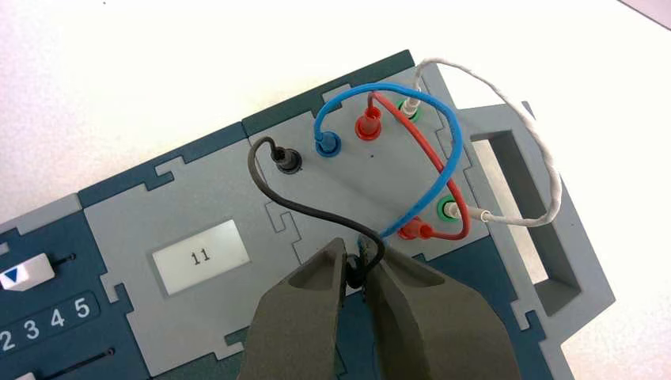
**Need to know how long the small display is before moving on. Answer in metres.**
0.050

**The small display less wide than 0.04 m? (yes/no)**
Yes.

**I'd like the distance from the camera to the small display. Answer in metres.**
0.185

